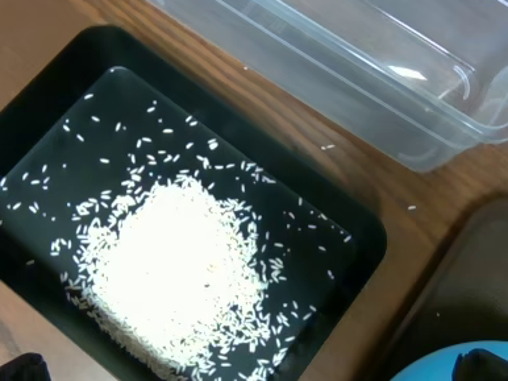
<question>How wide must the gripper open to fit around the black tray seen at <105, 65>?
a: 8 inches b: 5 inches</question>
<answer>a</answer>
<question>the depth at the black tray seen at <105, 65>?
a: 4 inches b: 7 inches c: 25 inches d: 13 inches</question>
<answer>d</answer>
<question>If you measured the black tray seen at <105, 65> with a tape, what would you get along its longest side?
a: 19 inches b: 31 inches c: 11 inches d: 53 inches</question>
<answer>c</answer>
